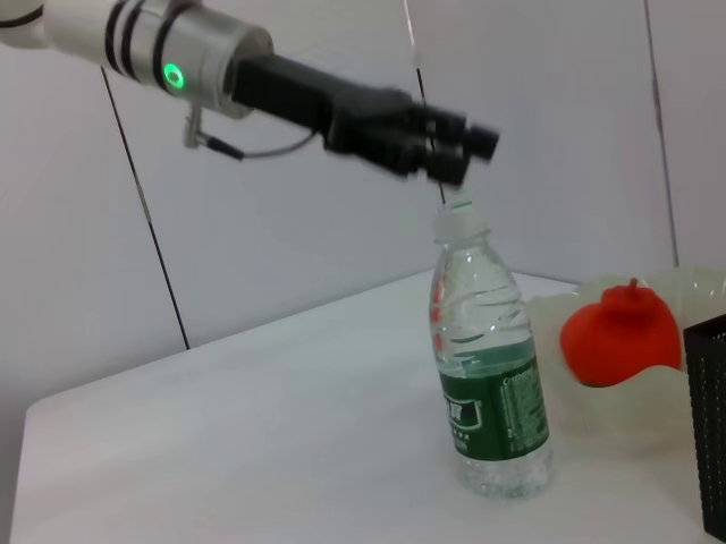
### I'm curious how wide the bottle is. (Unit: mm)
59 millimetres.

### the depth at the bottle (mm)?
396 millimetres.

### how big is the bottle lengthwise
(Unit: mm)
178 millimetres.

